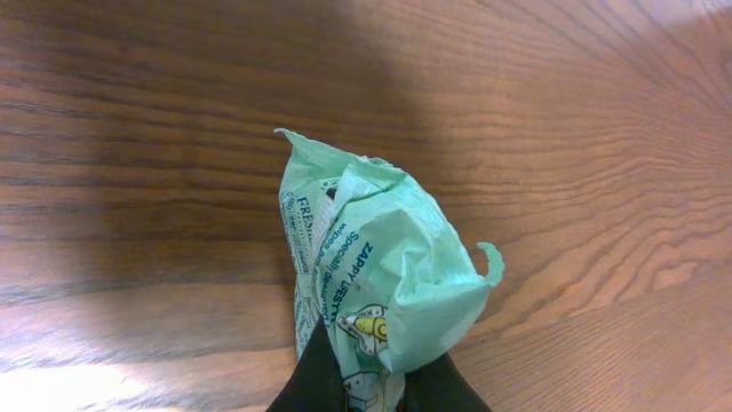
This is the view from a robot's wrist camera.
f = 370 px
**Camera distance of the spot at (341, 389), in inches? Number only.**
2.4

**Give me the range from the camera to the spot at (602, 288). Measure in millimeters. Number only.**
286

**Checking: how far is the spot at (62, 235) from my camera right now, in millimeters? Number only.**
107

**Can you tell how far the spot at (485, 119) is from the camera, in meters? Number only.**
0.210

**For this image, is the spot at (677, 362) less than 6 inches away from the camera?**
No.

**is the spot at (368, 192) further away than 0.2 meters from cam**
No.

